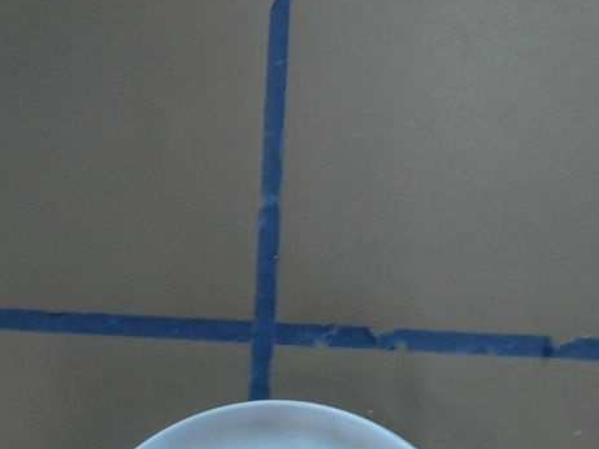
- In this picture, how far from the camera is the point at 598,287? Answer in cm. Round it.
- About 27 centimetres from the camera.
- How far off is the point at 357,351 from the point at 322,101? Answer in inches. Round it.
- I get 5 inches.
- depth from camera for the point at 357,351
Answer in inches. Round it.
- That's 10 inches.
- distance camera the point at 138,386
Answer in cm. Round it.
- Looks like 26 centimetres.
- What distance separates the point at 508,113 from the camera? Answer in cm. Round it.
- It's 29 centimetres away.
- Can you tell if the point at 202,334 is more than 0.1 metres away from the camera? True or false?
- True
